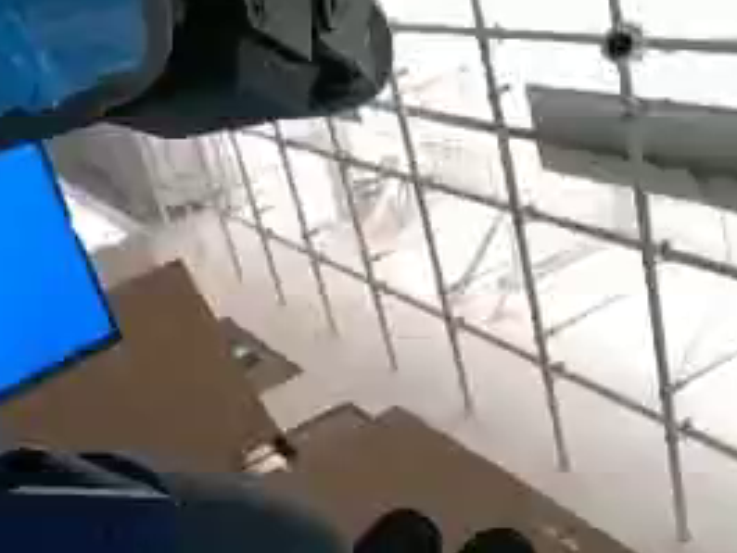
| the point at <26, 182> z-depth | 1.26 metres. |
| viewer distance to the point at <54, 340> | 1.32 metres. |
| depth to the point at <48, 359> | 1.32 metres. |
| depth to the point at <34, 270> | 1.29 metres. |
